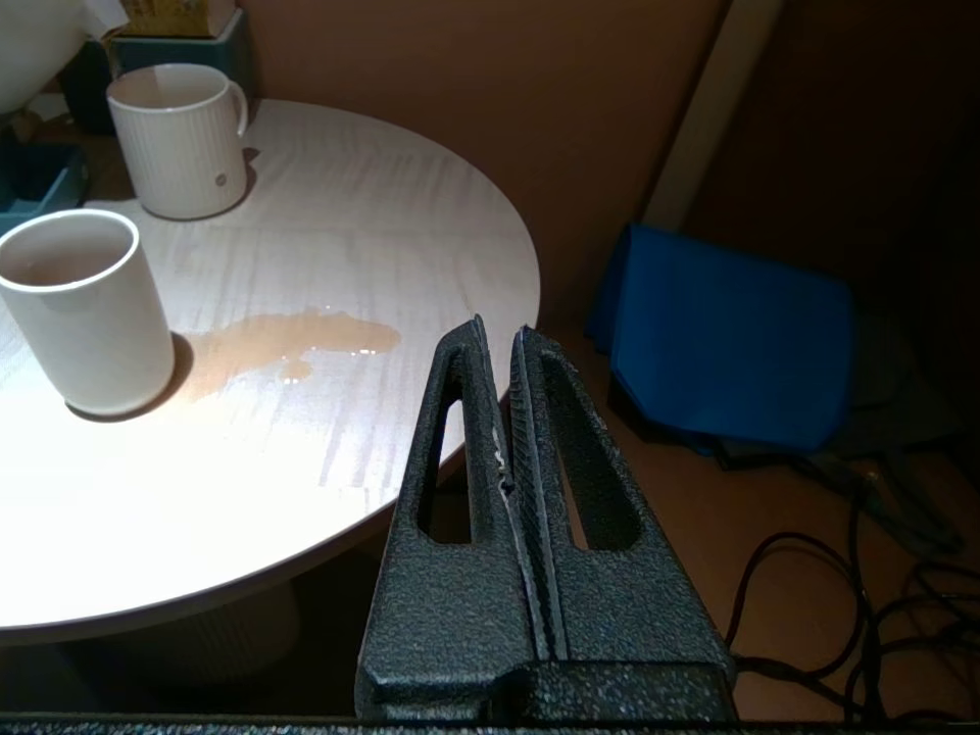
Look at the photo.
Question: If I put my fingers on the right side of the cup seen at (68, 263), from the camera's view, are they between the cup seen at (68, 263) and the spill seen at (268, 340)?
Answer: yes

Question: If a pointer moved straight across the picture from right to left, would it pass the cup seen at (68, 263) before the spill seen at (268, 340)?
Answer: no

